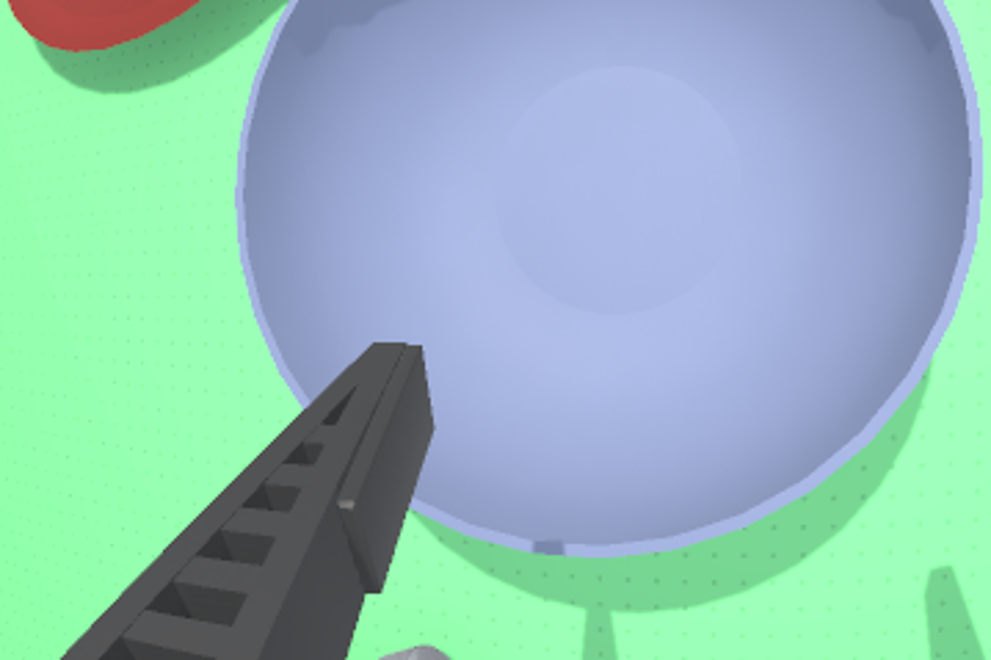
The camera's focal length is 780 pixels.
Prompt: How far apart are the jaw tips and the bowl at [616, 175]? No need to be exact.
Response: About 14 centimeters from the bowl at [616, 175].

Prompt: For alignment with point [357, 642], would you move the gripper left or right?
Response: I'd say left.

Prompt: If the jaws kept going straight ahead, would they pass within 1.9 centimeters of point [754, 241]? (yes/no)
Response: No.

